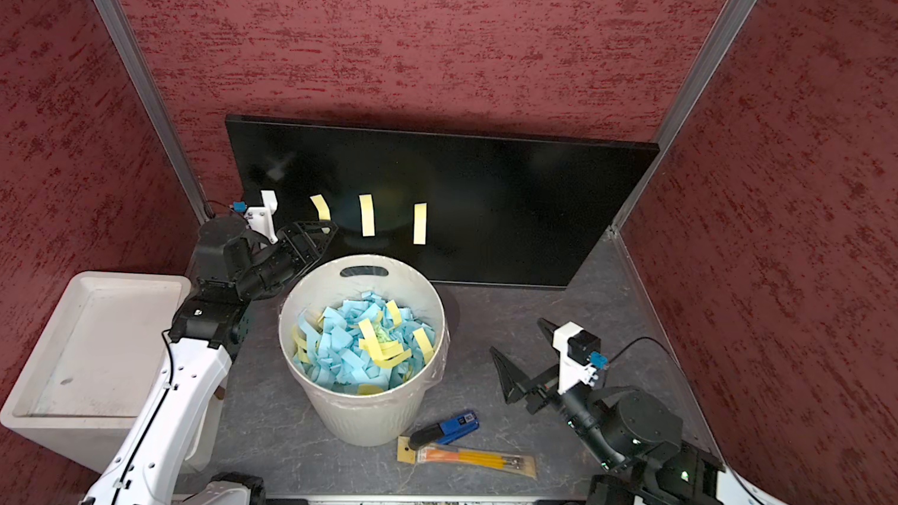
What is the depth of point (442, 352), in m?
0.672
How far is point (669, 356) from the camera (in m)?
1.024
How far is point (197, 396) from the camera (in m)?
0.469
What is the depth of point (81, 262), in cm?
77.3
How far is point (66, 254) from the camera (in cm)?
73.5
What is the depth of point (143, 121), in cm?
97.1
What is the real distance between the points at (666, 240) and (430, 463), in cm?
78.1
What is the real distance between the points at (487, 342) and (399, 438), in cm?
30.6
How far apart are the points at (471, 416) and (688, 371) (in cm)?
55.4
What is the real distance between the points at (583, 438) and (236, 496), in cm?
48.7
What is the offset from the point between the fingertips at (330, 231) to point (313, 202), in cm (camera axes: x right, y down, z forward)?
-2.6, -4.7, -0.8
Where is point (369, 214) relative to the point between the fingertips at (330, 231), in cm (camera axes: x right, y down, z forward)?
6.5, -2.7, 0.0
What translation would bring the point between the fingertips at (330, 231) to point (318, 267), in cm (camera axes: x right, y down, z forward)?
-2.5, 6.2, 3.0
